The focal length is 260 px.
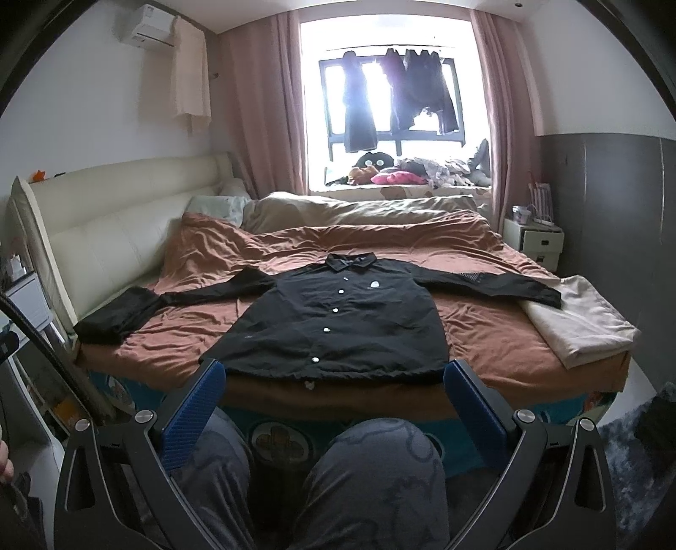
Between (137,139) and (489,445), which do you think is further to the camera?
(137,139)

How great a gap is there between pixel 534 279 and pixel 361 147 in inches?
75.94

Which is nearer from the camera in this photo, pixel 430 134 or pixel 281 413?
pixel 281 413

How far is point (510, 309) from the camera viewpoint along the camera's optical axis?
0.548 metres

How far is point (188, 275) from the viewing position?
1.019 m

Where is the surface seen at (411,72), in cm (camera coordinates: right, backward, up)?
(68.5, -163.3, 187.5)

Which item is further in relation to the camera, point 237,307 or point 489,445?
point 237,307

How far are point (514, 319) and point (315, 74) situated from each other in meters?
2.890

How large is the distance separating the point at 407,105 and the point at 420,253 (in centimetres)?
164.4

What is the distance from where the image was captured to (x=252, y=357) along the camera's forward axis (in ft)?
1.569

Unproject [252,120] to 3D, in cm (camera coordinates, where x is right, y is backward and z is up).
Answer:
(-63.6, -165.7, 128.6)

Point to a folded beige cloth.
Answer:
(579, 322)

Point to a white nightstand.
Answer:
(535,246)

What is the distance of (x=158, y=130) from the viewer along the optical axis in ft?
3.961

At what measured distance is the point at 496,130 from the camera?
1.356m

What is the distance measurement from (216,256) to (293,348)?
0.810m

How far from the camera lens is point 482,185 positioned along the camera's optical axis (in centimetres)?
181.9

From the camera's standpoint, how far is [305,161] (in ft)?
5.993

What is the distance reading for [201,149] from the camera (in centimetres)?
169.5
